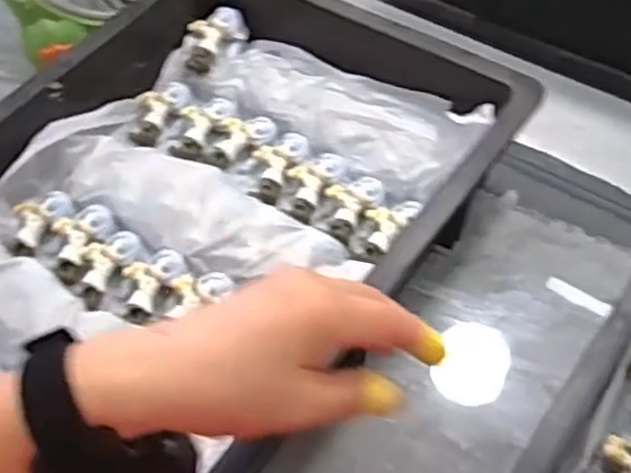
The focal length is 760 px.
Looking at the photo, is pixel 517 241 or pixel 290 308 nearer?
pixel 290 308

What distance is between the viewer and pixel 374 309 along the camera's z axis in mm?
314

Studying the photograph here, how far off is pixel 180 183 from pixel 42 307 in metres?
0.134

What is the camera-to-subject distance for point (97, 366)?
0.279m

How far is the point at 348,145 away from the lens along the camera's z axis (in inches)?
22.51

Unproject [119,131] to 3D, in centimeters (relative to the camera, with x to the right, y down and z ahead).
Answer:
(-15.7, -8.3, 59.5)

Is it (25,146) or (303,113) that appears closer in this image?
(25,146)

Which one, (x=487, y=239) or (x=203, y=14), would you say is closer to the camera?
(x=487, y=239)

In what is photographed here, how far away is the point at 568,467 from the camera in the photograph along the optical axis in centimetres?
41.4

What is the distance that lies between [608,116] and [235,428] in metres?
0.468

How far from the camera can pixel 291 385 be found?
0.297 meters

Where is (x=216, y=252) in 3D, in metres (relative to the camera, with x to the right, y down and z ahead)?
(-0.069, 0.011, 0.520)

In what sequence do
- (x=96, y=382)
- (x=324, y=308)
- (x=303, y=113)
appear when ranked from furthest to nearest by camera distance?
1. (x=303, y=113)
2. (x=324, y=308)
3. (x=96, y=382)

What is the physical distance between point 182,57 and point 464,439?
0.371 m

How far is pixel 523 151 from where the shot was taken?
613mm

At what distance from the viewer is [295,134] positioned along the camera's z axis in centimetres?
58.1

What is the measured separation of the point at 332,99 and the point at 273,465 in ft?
0.919

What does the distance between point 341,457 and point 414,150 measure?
0.749 ft

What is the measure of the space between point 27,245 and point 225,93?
19.8 cm

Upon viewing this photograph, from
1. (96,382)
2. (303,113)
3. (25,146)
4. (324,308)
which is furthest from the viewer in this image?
(303,113)

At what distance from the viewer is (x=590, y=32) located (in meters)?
0.642

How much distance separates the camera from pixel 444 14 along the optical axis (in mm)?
684

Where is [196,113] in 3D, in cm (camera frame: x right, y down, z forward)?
(-9.4, -9.7, 59.7)
